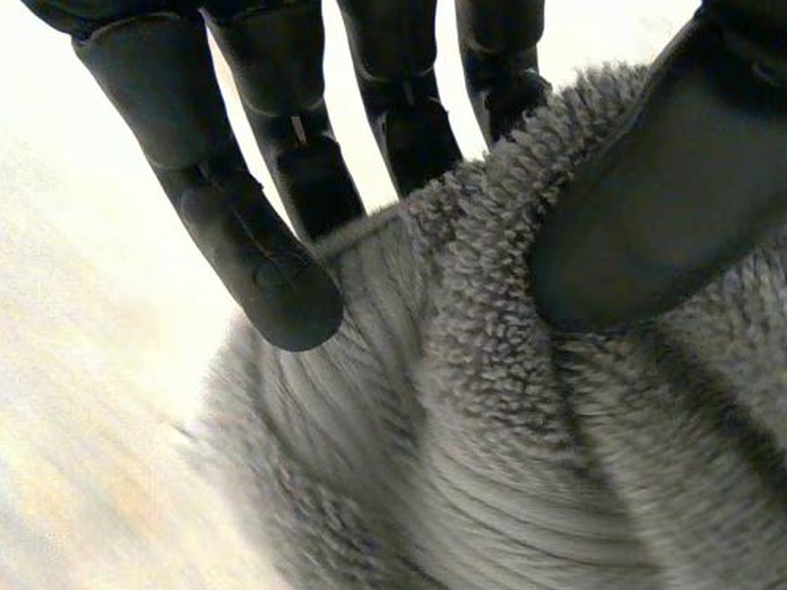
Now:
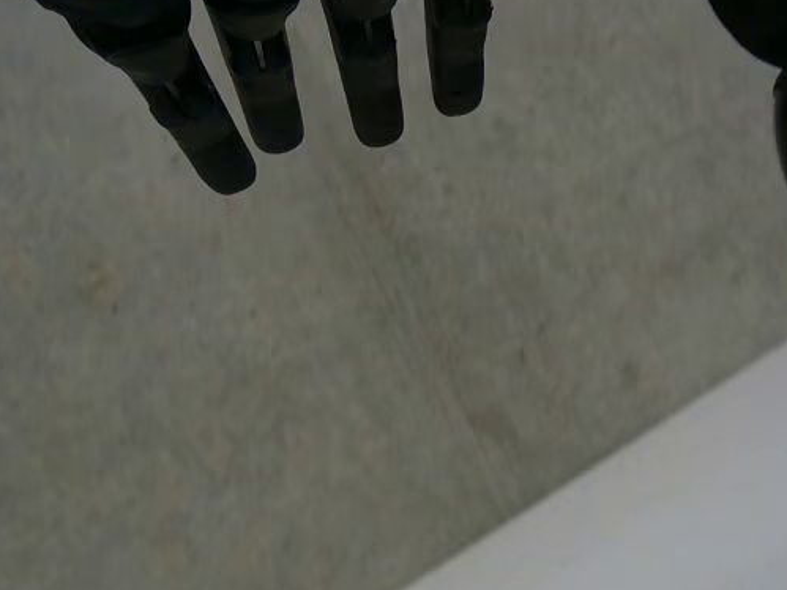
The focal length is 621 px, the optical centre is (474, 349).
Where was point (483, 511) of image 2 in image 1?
out of view
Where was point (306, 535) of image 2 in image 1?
out of view
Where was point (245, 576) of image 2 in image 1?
out of view
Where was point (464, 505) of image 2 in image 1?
out of view
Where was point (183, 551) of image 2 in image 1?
out of view
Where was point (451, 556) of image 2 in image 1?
out of view
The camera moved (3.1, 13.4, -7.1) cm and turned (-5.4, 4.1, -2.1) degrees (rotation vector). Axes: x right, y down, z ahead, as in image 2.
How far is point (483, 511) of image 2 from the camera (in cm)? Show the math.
Match in image 1: out of view, so can't triangulate
Depth ≈ 65.1 cm
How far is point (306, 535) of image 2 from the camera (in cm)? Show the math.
Match in image 1: out of view, so can't triangulate
Depth ≈ 59.8 cm
